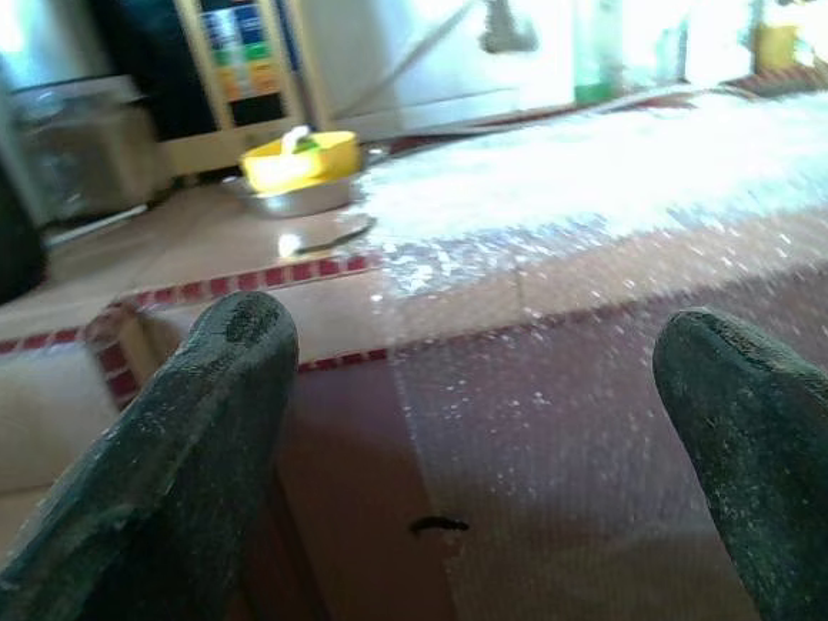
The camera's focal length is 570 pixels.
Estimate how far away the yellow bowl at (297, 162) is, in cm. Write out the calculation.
True size ≈ 11.0 cm
Edges: (244, 173), (359, 150)
Size in the image = √((359 - 244)² + (173 - 150)²) = 117 px
Depth = focal length × true size / size in the image = 570 × 11.0 / 117 = 53.6 cm
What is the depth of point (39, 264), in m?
0.477
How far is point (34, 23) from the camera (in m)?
0.589
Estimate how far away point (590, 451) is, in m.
0.519
